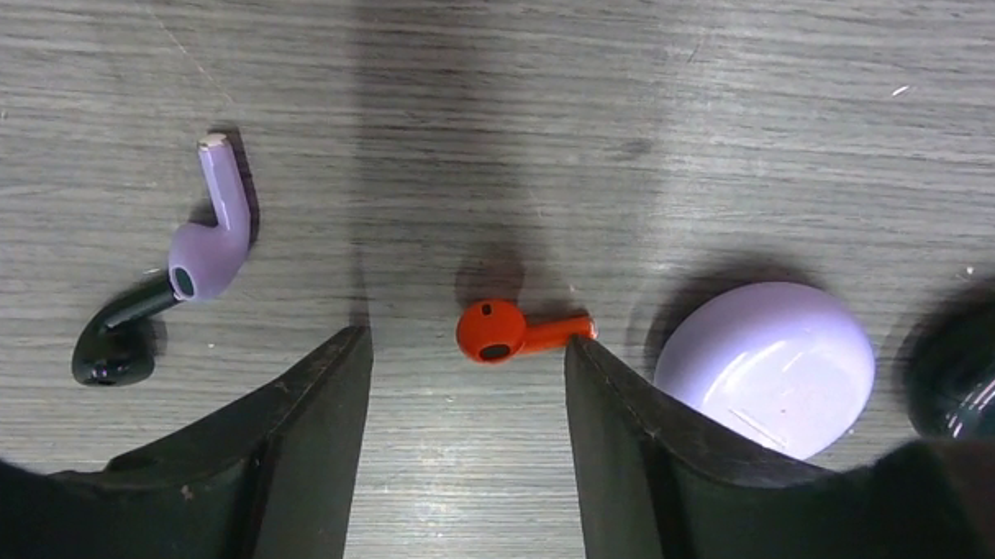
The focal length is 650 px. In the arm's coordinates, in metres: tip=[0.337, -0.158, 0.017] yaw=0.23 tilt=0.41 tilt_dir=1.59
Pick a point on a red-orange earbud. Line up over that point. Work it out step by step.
Red-orange earbud: at (494, 333)
Going straight down, the gripper lands at: (464, 344)
Offset right in the image ~ 0.006 m
Offset up in the image ~ 0.007 m
Image right, in the arm's axes = (cos(yaw), sin(yaw)) = (cos(0.23), sin(0.23)) = (0.974, 0.228)
Image up, in the arm's axes = (-sin(yaw), cos(yaw)) = (-0.228, 0.974)
Move = offset right * image right + offset up * image up = 0.006 * (0.974, 0.228) + 0.007 * (-0.228, 0.974) = (0.004, 0.008) m
Goal = tip + move = (0.337, -0.158) + (0.004, 0.008) = (0.341, -0.150) m
Distance to move = sqrt(0.004**2 + 0.008**2) = 0.009 m
Lined up to begin with (within 0.02 m)? 0.009 < 0.02, so yes
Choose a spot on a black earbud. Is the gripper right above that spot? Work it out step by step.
Black earbud: at (115, 346)
Going straight down, the gripper lands at: (464, 344)
Offset right in the image ~ -0.076 m
Offset up in the image ~ 0.005 m
Image right, in the arm's axes = (cos(yaw), sin(yaw)) = (cos(0.23), sin(0.23)) = (0.974, 0.228)
Image up, in the arm's axes = (-sin(yaw), cos(yaw)) = (-0.228, 0.974)
Move = offset right * image right + offset up * image up = -0.076 * (0.974, 0.228) + 0.005 * (-0.228, 0.974) = (-0.075, -0.012) m
Goal = tip + move = (0.337, -0.158) + (-0.075, -0.012) = (0.262, -0.170) m
Distance to move = sqrt((-0.075)**2 + (-0.012)**2) = 0.076 m
Lined up (within 0.02 m)? 0.076 >= 0.02, so no
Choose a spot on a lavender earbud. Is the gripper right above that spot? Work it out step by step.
Lavender earbud: at (205, 256)
Going straight down, the gripper lands at: (464, 344)
Offset right in the image ~ -0.052 m
Offset up in the image ~ 0.029 m
Image right, in the arm's axes = (cos(yaw), sin(yaw)) = (cos(0.23), sin(0.23)) = (0.974, 0.228)
Image up, in the arm's axes = (-sin(yaw), cos(yaw)) = (-0.228, 0.974)
Move = offset right * image right + offset up * image up = -0.052 * (0.974, 0.228) + 0.029 * (-0.228, 0.974) = (-0.057, 0.016) m
Goal = tip + move = (0.337, -0.158) + (-0.057, 0.016) = (0.280, -0.142) m
Distance to move = sqrt((-0.057)**2 + 0.016**2) = 0.059 m
Lined up (within 0.02 m)? 0.059 >= 0.02, so no
